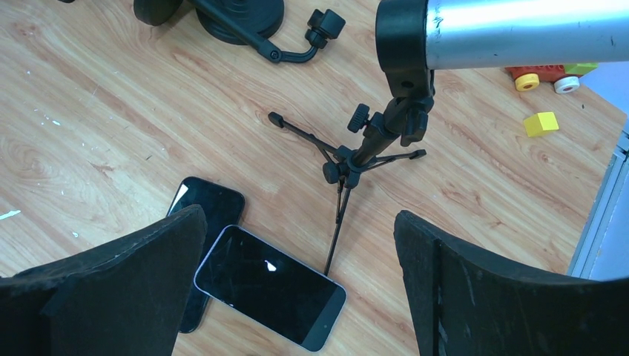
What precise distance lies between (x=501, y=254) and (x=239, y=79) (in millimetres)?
382

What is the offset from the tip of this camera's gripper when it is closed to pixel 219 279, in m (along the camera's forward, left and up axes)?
(0.164, 0.085, -0.084)

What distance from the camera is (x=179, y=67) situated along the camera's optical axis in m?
0.382

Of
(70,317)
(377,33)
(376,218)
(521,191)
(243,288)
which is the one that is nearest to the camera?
(70,317)

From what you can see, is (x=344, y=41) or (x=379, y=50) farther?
(x=344, y=41)

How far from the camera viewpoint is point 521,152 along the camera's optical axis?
0.425 metres

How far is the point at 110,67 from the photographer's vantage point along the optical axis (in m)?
0.369

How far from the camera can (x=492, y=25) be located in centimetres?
11.6

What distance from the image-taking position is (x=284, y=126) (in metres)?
0.368

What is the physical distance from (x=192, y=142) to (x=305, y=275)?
0.193 meters

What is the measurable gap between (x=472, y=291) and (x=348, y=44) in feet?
1.337

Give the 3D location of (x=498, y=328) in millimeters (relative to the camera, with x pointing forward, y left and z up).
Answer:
(66, -39, -32)

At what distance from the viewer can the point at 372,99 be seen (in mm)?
411

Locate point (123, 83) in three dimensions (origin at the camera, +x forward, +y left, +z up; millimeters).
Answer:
(366, 218, 108)

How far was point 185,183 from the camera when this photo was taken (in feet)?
1.108

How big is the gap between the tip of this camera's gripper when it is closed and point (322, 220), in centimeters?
21.4

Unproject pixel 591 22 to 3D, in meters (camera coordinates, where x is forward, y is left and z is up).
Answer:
(0.104, -0.093, 0.051)

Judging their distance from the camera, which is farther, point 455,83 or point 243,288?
point 455,83

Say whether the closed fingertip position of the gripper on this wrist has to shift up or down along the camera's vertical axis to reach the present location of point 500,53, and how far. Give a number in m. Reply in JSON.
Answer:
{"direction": "up", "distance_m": 0.065}

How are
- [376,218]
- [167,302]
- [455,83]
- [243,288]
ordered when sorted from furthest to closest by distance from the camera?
[455,83], [376,218], [243,288], [167,302]

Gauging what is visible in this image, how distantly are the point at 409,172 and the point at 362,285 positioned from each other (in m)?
0.147

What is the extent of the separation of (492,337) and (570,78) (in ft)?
1.710

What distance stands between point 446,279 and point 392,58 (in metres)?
0.092

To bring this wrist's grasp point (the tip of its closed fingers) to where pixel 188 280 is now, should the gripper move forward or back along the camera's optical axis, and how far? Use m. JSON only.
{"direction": "back", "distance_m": 0.020}

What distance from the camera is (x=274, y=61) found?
0.390 metres

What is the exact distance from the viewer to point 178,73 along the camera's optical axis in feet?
1.246

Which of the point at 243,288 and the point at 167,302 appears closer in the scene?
the point at 167,302
